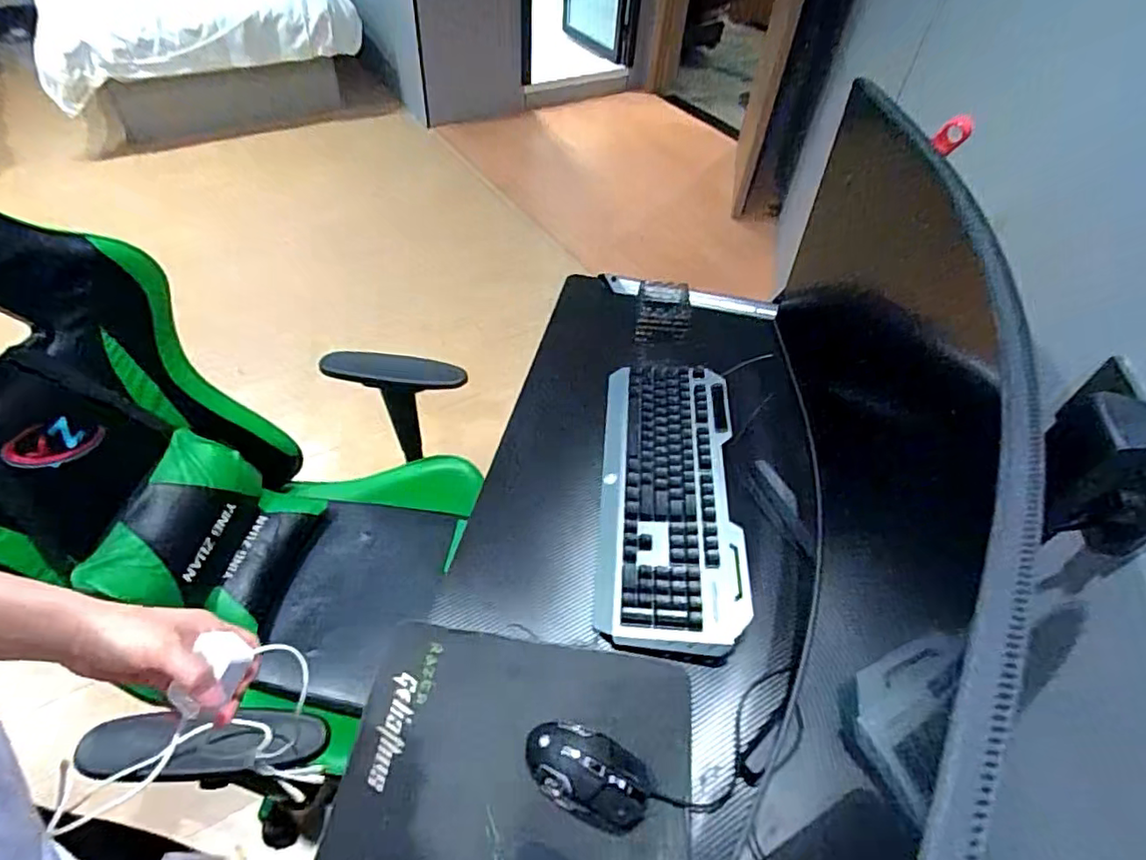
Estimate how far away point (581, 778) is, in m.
0.566
